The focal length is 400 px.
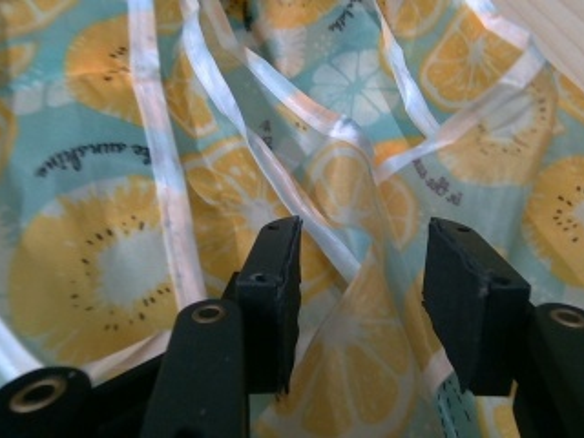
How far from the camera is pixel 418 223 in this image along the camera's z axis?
0.445 ft

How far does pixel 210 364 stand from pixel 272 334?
17mm

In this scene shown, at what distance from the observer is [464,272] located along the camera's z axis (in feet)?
0.251

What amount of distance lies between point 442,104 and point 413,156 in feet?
0.093

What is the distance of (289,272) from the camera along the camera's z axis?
0.078 meters

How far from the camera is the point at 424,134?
15.9cm

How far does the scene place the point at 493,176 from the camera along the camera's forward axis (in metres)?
0.138

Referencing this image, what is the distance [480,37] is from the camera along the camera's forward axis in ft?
0.550

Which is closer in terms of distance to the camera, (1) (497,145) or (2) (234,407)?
(2) (234,407)

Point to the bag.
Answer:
[104,265]

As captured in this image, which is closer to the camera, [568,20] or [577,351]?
[577,351]

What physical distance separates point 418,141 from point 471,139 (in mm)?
21

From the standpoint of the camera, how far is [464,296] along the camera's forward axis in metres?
0.076

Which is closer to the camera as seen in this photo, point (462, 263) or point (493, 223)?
point (462, 263)

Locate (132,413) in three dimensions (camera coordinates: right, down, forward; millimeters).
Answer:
(-25, 30, 64)

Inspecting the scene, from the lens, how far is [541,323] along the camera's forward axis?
0.202ft

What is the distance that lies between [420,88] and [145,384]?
0.502ft

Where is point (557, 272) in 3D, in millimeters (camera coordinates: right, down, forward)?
(82, 17, 116)
